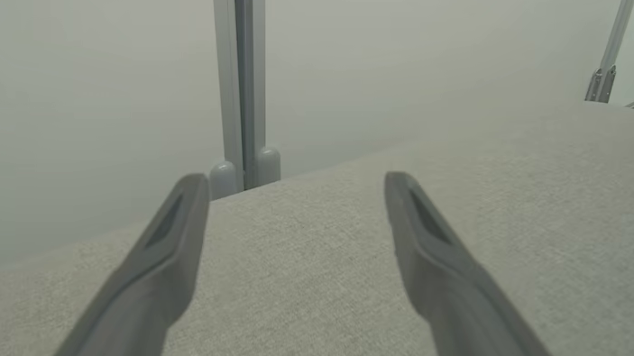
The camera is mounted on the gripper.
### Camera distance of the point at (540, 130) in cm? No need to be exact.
46 centimeters

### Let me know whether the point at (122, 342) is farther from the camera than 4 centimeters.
Yes

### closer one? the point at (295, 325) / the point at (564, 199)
The point at (295, 325)

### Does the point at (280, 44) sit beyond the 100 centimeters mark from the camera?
No

